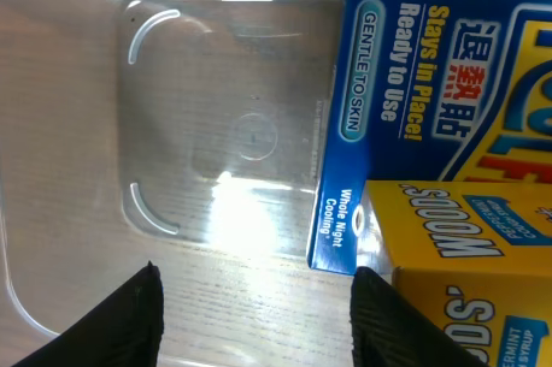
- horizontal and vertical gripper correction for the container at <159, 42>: 42 mm left / 45 mm up
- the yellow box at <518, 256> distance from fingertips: 64 mm
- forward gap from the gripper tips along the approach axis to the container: 100 mm
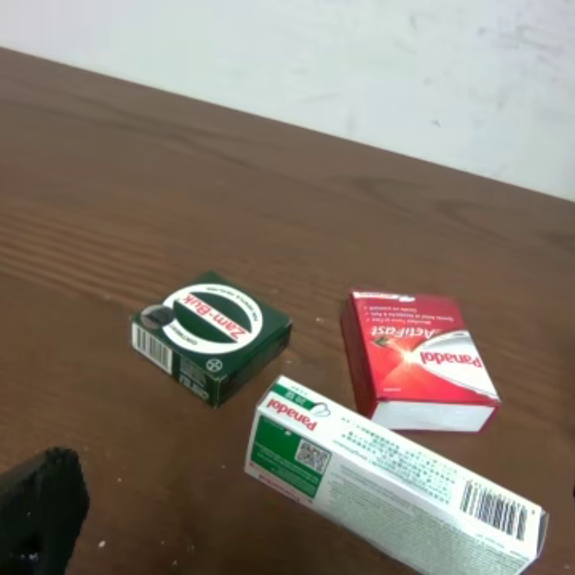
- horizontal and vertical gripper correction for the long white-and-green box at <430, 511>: 44 mm right / 93 mm down
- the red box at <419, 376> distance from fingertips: 194 mm
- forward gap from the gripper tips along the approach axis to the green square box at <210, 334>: 169 mm
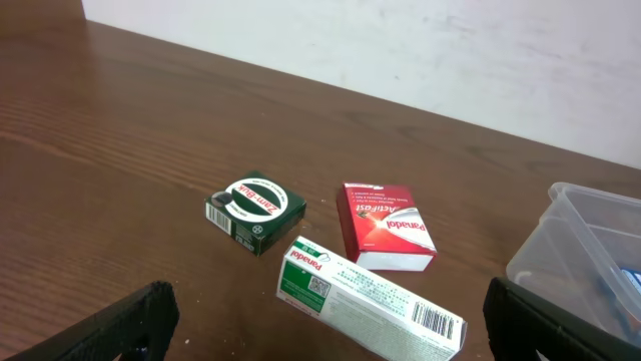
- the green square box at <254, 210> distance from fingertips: 193 mm
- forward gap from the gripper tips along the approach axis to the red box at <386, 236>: 161 mm
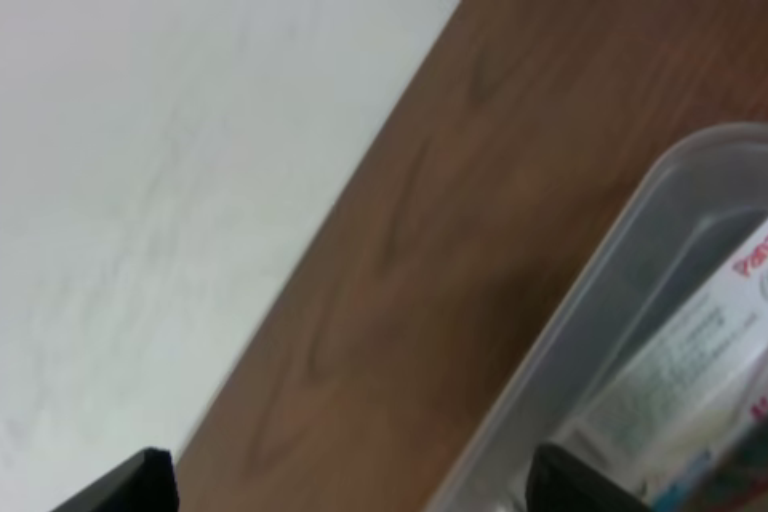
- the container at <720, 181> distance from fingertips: 144 mm
